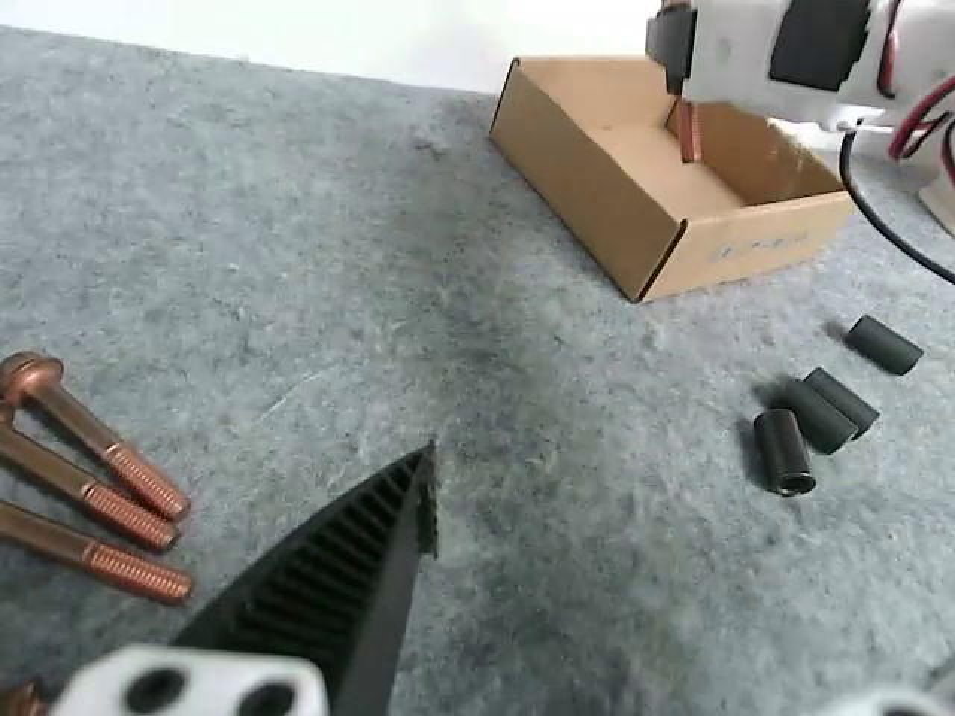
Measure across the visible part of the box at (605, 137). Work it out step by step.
True span: about 19.3 cm
Edge pixels: (510, 66), (777, 267)
Span in pixels = sqrt((777 - 510)^2 + (267 - 66)^2) = 334 px
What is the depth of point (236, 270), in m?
0.289
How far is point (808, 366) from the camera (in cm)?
35.1
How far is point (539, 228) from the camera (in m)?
0.369
